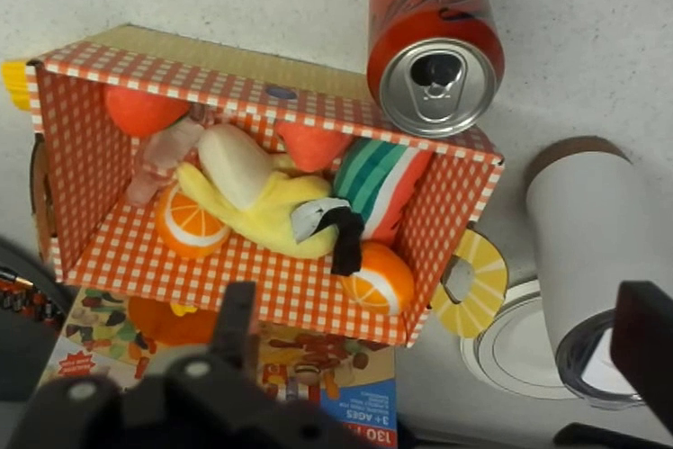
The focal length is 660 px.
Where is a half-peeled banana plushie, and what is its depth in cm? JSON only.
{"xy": [274, 211], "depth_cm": 45.0}
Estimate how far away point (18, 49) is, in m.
0.448
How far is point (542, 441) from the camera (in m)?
0.739
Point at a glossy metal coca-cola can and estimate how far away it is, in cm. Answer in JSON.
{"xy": [434, 22], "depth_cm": 28.9}
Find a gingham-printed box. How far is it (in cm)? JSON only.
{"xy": [76, 139], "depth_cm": 41.1}
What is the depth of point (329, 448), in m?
0.089
